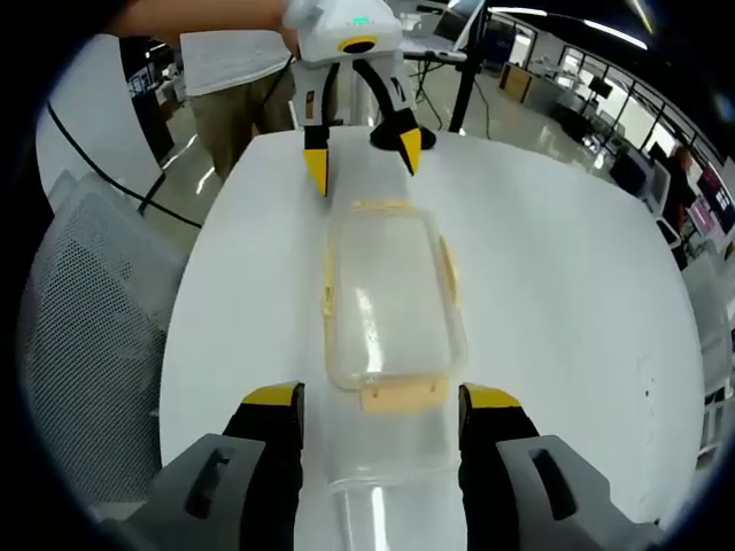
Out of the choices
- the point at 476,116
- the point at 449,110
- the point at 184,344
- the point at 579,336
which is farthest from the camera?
the point at 476,116

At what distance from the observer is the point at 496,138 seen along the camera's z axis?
1.98 meters

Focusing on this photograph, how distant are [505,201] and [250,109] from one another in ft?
2.48

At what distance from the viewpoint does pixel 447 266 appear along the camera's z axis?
0.708 ft

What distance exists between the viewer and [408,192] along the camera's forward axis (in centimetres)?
27.5

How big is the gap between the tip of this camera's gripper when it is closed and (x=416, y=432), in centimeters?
6.5

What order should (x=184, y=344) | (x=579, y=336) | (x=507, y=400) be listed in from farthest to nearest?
(x=579, y=336)
(x=184, y=344)
(x=507, y=400)

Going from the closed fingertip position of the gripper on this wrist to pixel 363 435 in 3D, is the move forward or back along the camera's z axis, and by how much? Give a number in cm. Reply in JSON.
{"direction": "forward", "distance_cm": 2.3}

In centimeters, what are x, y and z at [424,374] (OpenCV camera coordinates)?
(3.6, 7.3, 17.5)

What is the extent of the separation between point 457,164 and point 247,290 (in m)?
0.32

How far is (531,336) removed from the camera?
0.19m

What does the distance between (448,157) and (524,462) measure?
37.3cm

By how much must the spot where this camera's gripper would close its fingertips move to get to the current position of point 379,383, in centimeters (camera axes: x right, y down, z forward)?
(-1.0, 2.1, 4.0)

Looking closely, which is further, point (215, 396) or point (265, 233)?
point (265, 233)

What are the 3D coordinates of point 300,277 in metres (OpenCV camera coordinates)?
(-0.070, -0.002, 0.212)

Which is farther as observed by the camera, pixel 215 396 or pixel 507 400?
pixel 215 396

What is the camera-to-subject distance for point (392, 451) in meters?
0.14

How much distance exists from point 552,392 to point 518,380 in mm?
46

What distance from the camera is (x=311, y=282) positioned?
21.0cm

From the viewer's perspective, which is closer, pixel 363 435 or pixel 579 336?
pixel 363 435

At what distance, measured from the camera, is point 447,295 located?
210 millimetres

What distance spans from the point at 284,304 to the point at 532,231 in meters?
0.30

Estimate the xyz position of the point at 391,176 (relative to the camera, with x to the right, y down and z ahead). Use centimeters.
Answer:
(1.7, -13.2, 29.0)

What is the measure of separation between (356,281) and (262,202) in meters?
0.16

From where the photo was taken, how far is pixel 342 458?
0.462 feet

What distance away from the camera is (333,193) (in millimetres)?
269

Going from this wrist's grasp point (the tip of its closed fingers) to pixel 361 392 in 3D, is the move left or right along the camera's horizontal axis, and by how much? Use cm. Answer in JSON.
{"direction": "left", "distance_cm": 2.3}
